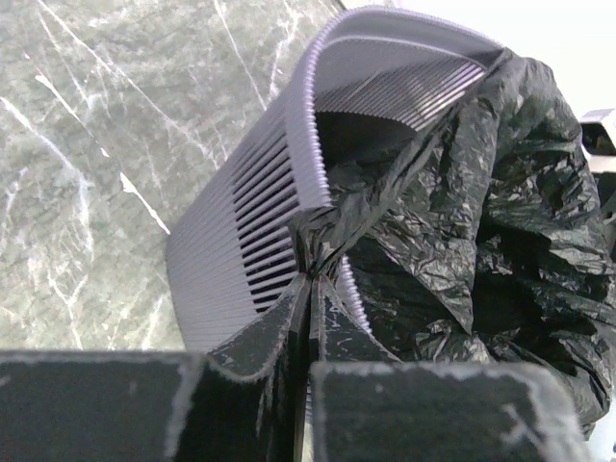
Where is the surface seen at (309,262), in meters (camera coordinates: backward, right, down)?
(-0.144, 0.001, 0.011)

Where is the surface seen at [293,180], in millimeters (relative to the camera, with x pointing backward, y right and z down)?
(-188, -6, -23)

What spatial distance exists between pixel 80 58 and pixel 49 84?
0.043 meters

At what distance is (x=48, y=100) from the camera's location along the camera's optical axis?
398mm

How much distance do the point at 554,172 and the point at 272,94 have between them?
1.192 feet

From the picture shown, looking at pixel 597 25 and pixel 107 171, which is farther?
pixel 597 25

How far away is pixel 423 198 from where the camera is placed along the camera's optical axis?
0.233 metres

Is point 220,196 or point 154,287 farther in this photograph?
point 154,287

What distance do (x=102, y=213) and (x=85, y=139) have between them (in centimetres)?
7.5

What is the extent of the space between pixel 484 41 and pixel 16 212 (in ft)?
1.287

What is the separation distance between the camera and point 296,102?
184 millimetres

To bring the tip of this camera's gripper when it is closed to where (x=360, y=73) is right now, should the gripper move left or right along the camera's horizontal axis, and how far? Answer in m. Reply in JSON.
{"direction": "right", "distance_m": 0.034}

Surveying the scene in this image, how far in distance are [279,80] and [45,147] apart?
0.959 ft

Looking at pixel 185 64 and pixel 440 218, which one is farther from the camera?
pixel 185 64

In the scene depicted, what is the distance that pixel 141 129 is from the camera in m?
0.441

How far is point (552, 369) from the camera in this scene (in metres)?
0.273

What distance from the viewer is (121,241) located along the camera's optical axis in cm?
40.4

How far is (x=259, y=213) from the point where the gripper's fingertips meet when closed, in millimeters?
85

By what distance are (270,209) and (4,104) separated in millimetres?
317

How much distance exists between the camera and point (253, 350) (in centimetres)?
8.1

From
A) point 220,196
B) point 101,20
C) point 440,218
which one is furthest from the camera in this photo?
point 101,20

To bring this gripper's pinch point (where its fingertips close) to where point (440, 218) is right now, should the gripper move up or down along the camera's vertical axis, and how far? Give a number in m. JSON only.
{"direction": "up", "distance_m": 0.026}

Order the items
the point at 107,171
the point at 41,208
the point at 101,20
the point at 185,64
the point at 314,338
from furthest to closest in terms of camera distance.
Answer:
the point at 185,64, the point at 101,20, the point at 107,171, the point at 41,208, the point at 314,338

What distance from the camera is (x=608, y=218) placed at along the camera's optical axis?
32.6cm

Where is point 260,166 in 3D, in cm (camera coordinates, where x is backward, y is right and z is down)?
(-22.2, -2.5, -3.4)

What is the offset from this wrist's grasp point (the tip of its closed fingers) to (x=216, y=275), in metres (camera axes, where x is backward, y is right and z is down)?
(-0.142, -0.065, 0.013)

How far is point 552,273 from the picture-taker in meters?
0.310
